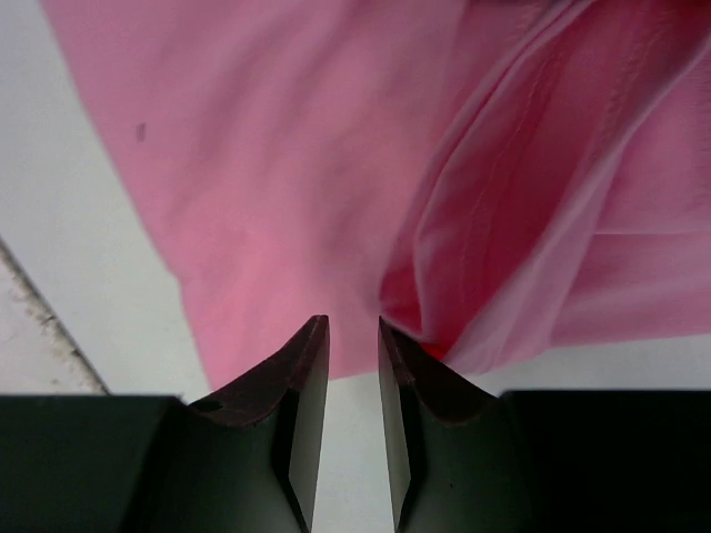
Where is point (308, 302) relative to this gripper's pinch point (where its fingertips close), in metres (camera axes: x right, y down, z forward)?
(-0.017, -0.006, 0.027)

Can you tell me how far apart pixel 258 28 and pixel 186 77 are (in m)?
0.035

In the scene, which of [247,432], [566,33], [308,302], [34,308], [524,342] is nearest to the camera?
[247,432]

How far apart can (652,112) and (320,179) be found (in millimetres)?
95

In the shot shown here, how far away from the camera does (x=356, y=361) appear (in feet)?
0.621

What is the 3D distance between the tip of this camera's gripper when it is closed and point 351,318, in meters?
0.024

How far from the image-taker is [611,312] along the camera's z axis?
147 millimetres

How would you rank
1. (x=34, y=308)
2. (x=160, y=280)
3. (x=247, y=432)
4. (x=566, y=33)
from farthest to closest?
(x=34, y=308) > (x=160, y=280) > (x=566, y=33) > (x=247, y=432)

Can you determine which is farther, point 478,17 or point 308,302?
point 308,302

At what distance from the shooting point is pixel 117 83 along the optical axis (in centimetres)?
17.0

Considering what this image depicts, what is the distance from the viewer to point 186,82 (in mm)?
152

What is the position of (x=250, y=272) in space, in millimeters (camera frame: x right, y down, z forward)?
(-41, 3, 177)

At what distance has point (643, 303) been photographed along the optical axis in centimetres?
14.3

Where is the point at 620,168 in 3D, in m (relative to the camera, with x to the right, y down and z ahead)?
(0.073, -0.026, 0.118)

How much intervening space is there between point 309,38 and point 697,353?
0.171 meters

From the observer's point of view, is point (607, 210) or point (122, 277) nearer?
point (607, 210)

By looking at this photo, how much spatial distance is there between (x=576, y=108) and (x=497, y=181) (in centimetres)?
2.8

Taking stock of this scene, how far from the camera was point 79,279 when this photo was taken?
0.799 ft

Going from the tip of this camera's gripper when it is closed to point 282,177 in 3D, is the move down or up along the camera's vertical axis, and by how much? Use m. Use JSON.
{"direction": "up", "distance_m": 0.051}

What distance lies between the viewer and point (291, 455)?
82mm

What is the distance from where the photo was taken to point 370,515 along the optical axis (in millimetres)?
260

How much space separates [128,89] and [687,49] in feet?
0.584

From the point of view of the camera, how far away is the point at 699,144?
0.111 metres

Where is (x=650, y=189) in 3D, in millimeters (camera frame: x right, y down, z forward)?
(82, -21, 119)

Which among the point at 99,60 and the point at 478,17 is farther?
the point at 99,60

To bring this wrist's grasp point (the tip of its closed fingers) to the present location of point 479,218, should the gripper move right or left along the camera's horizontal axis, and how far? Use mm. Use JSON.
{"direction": "right", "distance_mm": 39}

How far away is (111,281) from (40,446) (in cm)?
23.0
